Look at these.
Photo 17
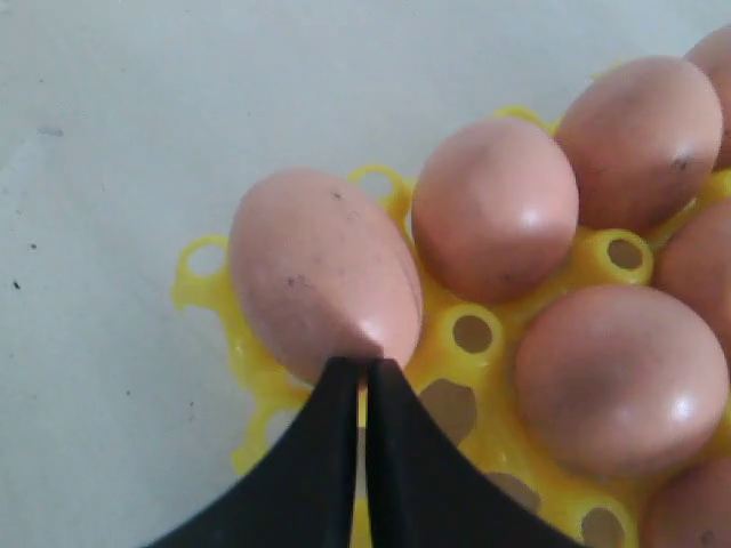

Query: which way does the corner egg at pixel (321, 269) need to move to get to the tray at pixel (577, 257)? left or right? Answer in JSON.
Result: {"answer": "right"}
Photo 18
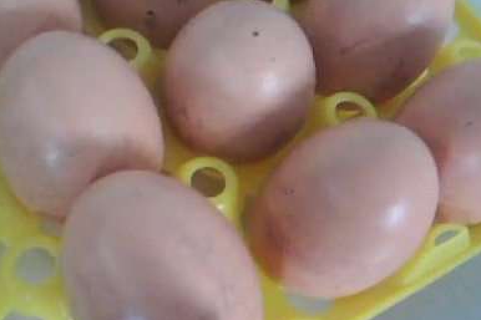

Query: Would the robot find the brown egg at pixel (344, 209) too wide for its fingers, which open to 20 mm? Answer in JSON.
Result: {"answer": true}
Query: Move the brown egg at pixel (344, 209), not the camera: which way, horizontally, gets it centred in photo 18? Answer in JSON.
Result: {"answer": "left"}
